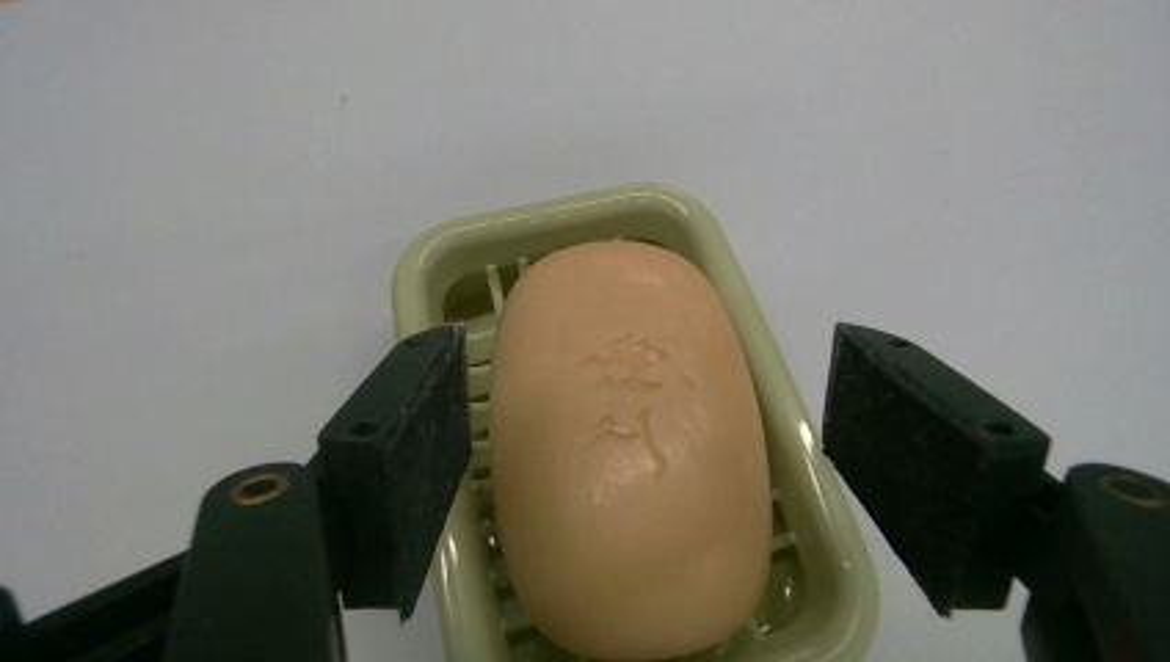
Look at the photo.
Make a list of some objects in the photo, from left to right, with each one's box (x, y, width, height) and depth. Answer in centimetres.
- green plastic soap dish: [392, 185, 486, 477], 12.0 cm
- orange soap bar: [491, 240, 282, 419], 10.8 cm

